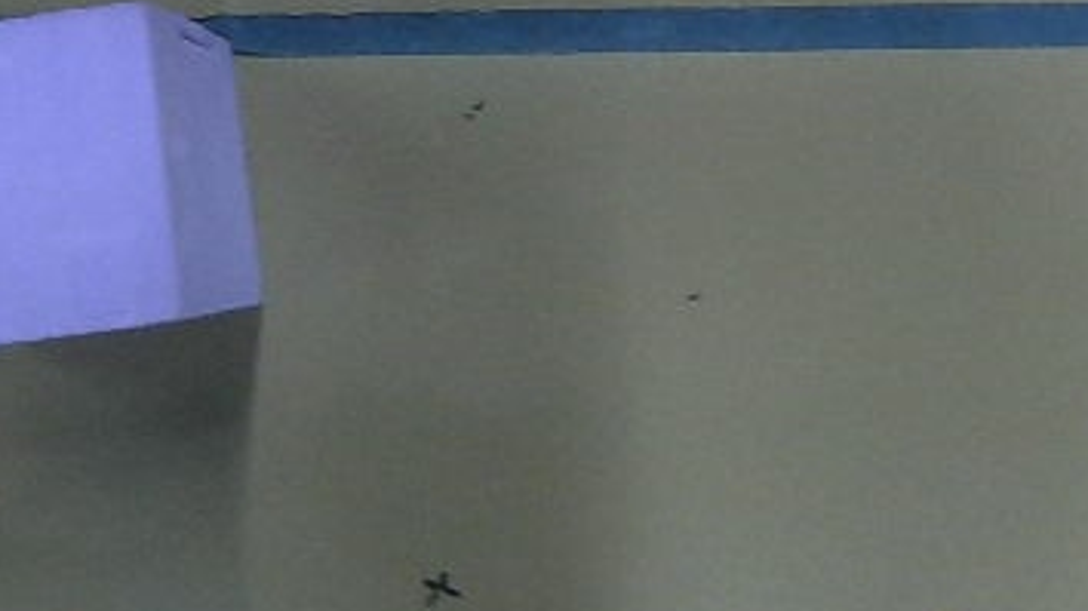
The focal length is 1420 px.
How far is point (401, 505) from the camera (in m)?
0.314
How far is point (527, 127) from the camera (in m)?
0.319
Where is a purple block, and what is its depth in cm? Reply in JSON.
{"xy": [47, 179], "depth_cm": 26.0}
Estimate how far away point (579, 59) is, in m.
0.319
